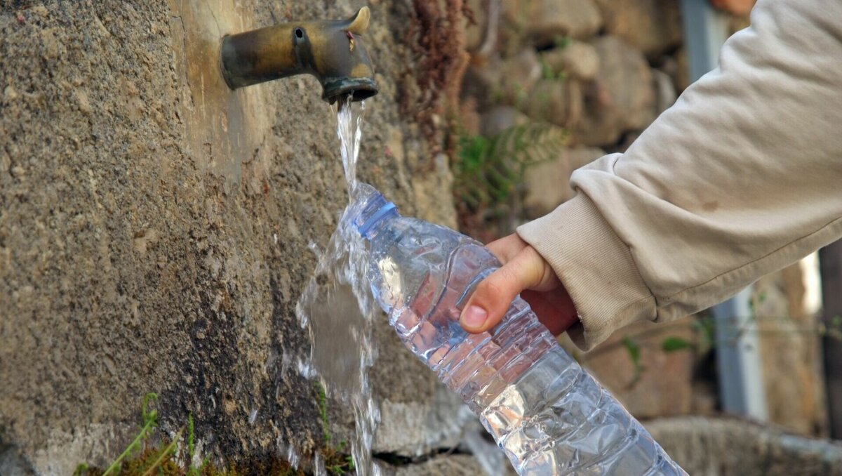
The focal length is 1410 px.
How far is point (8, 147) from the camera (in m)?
0.898
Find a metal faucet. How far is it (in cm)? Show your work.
Position in the image: (304, 55)
Endpoints: (222, 54), (370, 60)
Span in the image = sqrt((370 - 222)^2 + (60 - 54)^2) = 148 px
Physical span: about 11.0 cm
Distance = focal length * physical span / span in the image = 1410 * 11.0 / 148 = 104.8 cm
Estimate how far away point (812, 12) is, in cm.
109.0
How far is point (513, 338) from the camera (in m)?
1.116
